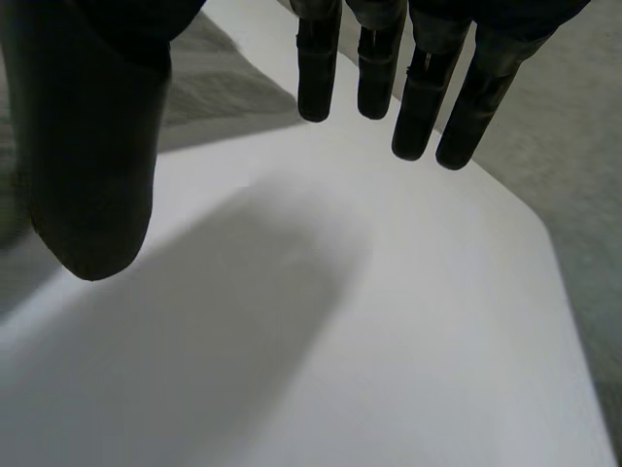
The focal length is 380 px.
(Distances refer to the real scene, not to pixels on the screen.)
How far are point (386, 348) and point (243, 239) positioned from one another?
10.7 cm

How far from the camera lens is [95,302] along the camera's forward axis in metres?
0.158

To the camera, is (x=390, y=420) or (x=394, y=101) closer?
(x=390, y=420)

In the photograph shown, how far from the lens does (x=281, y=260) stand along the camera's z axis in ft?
0.749

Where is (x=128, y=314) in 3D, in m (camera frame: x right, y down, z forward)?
(-0.076, 0.036, 0.162)

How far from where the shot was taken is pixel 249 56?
0.386 m

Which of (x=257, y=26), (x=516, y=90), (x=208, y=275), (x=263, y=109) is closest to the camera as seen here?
(x=208, y=275)

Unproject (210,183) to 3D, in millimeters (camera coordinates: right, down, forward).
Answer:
(-60, -29, 237)

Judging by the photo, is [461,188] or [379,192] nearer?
[379,192]

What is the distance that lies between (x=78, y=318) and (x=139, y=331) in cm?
2.4

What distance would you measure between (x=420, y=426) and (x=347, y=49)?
581mm

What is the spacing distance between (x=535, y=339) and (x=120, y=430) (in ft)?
1.150

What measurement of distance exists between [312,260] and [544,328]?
276mm

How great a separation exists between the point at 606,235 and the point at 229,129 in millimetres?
639

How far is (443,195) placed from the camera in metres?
0.439

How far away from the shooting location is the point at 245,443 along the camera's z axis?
154mm

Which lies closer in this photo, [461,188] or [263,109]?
[263,109]

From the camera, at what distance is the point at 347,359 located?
208 mm

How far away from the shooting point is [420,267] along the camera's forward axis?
1.009ft

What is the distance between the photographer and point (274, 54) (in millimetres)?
432

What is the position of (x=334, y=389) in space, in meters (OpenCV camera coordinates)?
(0.014, 0.080, 0.192)

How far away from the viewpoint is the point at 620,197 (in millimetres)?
581

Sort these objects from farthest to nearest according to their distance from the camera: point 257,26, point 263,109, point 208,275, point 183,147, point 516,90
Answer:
1. point 516,90
2. point 257,26
3. point 263,109
4. point 183,147
5. point 208,275
